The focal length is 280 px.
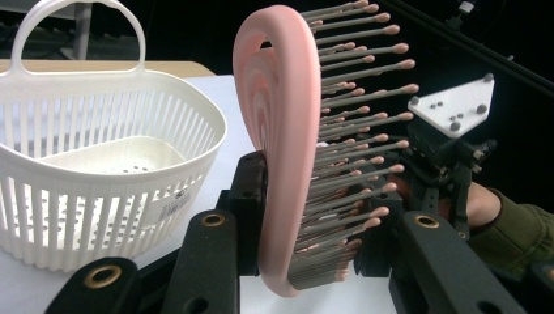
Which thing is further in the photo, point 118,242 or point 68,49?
point 68,49

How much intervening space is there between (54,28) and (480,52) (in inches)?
90.43

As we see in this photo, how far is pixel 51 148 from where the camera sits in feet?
0.719

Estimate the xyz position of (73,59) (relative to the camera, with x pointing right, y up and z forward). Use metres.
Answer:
(-1.160, 0.557, 1.604)

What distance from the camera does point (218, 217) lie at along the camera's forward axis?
0.240 ft

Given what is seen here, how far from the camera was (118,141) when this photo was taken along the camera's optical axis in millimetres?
267

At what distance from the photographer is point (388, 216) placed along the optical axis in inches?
3.11

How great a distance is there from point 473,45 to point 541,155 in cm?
46.2

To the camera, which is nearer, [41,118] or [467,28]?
[41,118]

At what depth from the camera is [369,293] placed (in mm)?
307

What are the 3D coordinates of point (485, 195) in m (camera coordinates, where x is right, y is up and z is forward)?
(0.216, -0.040, 0.292)

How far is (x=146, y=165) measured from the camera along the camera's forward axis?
29.5 centimetres

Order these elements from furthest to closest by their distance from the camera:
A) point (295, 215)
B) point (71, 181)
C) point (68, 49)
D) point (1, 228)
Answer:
1. point (68, 49)
2. point (1, 228)
3. point (71, 181)
4. point (295, 215)

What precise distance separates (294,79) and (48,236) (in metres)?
0.184

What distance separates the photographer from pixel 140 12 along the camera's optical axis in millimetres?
2032

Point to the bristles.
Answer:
(352, 131)

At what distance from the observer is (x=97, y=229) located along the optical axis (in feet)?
0.580

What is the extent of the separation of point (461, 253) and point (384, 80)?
1272mm
